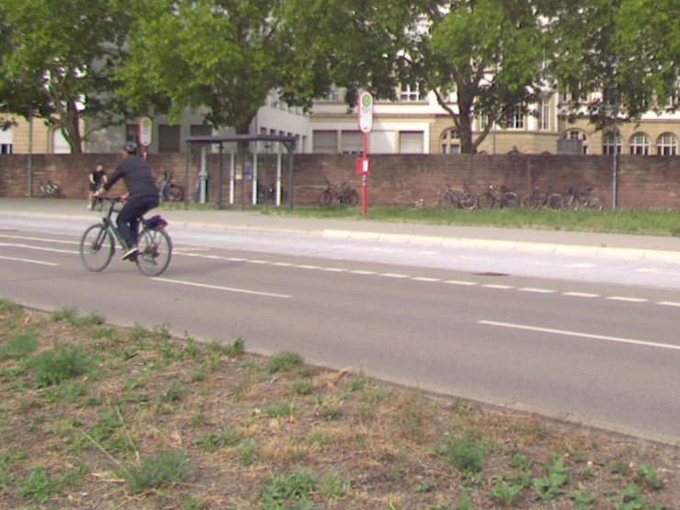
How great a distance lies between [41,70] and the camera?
4012 centimetres

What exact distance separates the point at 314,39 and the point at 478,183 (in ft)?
29.6

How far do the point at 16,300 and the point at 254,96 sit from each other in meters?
27.0

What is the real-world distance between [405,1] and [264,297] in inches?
1043

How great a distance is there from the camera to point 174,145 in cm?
5758

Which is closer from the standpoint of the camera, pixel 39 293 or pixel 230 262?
pixel 39 293

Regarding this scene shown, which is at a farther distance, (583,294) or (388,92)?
(388,92)

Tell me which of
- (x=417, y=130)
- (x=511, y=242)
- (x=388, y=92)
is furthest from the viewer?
(x=417, y=130)

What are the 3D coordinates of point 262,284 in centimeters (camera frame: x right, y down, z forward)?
(-106, 39, 1356)

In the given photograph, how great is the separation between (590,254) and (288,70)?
75.4 ft

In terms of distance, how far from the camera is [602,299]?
11770 millimetres

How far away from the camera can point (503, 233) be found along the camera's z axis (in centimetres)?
2189

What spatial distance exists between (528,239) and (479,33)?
41.0ft

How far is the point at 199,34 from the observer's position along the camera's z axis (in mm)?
33775

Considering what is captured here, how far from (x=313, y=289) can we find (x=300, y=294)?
534 millimetres

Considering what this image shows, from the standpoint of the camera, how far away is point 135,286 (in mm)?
13312

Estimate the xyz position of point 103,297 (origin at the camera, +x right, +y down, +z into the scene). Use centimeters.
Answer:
(-278, 45, 1166)

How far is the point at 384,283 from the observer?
45.8 ft

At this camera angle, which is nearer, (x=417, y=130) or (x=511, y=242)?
(x=511, y=242)

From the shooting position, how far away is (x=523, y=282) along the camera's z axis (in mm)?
14412

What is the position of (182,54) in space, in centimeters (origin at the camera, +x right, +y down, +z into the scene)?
(-571, -720, 3425)

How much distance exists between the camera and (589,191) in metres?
35.6

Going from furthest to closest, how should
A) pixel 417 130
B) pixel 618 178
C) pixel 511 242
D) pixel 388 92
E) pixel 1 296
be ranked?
1. pixel 417 130
2. pixel 388 92
3. pixel 618 178
4. pixel 511 242
5. pixel 1 296
